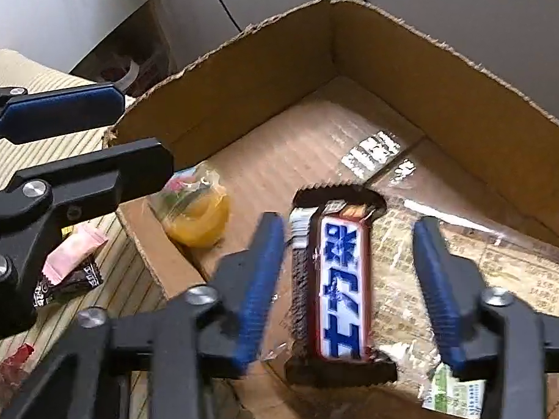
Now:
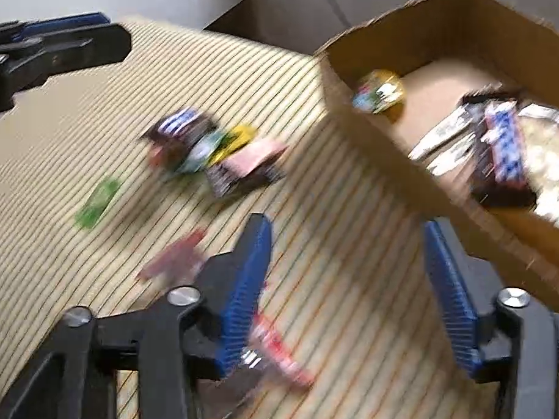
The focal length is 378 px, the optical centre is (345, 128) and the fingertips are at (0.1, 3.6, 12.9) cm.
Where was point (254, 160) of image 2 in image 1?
[67, 265]
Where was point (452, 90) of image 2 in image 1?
[305, 158]
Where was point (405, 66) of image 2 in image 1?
[250, 120]
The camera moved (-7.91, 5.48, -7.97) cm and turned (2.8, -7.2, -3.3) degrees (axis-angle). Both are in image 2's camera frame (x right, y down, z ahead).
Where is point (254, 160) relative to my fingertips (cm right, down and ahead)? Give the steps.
Same point in image 1: (67, 265)
Lens distortion: too large to triangulate
Estimated depth ≈ 25.6 cm
Right of the camera = (x − centre x) × depth ÷ focal length = (254 − 345) × 25.6 ÷ 378 = -6.2 cm
Down from the camera = (y − centre y) × depth ÷ focal length = (160 − 128) × 25.6 ÷ 378 = 2.2 cm
Offset = (right, down, depth) − fingertips = (-6.2, 2.2, 25.6) − (0.1, 3.6, 12.9) = (-6.3, -1.4, 12.7) cm
Between the fingers? no
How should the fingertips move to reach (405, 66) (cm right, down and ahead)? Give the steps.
Same point in image 1: (250, 120)
Lens distortion: small
Corrected for the turn = (250, 120) rotated by (-2.8, 7.2, 3.3) degrees = (299, 134)
Disparity in x = 299 − 405 = -106 px
Pixels from centre = 299 − 345 = -46 px
Depth = (focal length × move right − pixels from centre × move ahead) ÷ disparity = (378 × (-7.91) − (-46) × (-7.97)) ÷ (-106) = (-2989.98 − 366.62) ÷ (-106) = -3356.6 ÷ (-106) = 31.7 cm
Right of the camera ≈ 5.2 cm
Down from the camera ≈ -5.3 cm
Offset = (right, down, depth) − fingertips = (5.2, -5.3, 31.7) − (0.1, 3.6, 12.9) = (5.1, -8.9, 18.8) cm
Between the fingers? no
